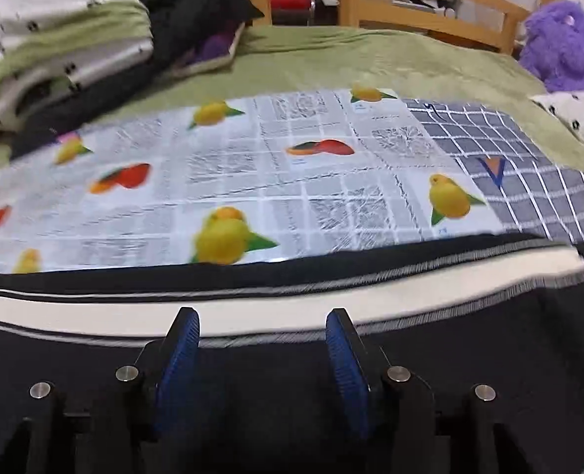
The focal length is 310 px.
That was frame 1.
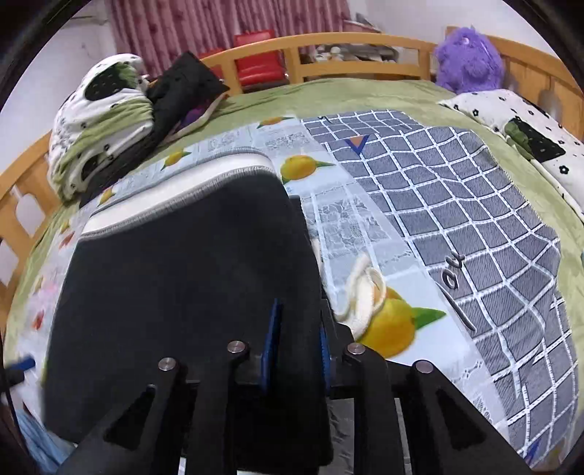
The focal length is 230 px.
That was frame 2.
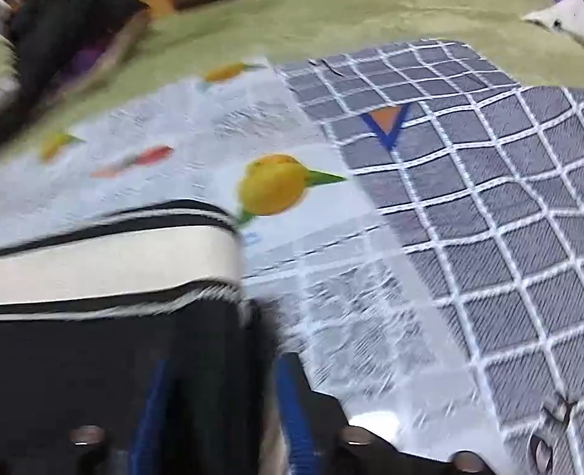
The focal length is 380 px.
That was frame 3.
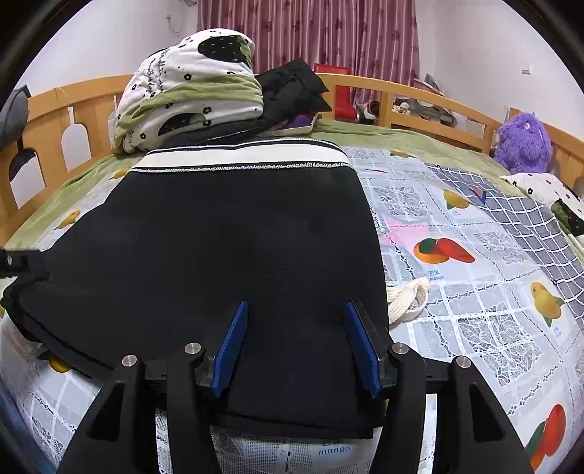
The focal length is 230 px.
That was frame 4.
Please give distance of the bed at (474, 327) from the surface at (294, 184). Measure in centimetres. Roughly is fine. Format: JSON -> {"answer_cm": 20}
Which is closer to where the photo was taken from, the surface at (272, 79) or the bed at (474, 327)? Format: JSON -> {"answer": "bed at (474, 327)"}
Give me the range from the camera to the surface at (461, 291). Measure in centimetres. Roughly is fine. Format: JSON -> {"answer_cm": 17}
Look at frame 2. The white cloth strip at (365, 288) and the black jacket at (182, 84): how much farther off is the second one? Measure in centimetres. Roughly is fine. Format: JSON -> {"answer_cm": 35}
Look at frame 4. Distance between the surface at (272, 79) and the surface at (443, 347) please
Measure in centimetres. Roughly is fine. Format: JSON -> {"answer_cm": 91}
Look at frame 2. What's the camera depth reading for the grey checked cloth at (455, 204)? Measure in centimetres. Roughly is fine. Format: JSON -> {"answer_cm": 21}
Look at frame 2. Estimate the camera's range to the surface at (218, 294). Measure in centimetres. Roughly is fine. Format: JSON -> {"answer_cm": 15}
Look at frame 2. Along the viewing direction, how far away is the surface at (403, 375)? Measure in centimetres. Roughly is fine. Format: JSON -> {"answer_cm": 7}
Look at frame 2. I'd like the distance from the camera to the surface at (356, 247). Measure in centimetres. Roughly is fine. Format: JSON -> {"answer_cm": 20}
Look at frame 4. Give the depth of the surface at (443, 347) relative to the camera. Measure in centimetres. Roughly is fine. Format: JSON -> {"answer_cm": 13}
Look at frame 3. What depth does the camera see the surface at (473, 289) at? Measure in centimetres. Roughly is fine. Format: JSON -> {"answer_cm": 19}
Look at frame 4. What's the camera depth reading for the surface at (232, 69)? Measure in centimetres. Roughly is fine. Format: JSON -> {"answer_cm": 49}
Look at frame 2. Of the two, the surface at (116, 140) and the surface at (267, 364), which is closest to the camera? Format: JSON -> {"answer": "surface at (267, 364)"}
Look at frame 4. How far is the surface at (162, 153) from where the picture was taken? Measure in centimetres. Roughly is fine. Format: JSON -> {"answer_cm": 24}
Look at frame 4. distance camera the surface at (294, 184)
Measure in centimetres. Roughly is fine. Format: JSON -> {"answer_cm": 19}
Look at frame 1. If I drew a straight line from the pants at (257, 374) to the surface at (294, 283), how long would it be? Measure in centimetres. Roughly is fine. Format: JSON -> {"answer_cm": 7}
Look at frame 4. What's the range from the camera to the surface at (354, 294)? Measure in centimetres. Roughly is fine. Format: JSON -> {"answer_cm": 12}
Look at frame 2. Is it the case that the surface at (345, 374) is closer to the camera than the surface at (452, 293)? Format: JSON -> {"answer": true}
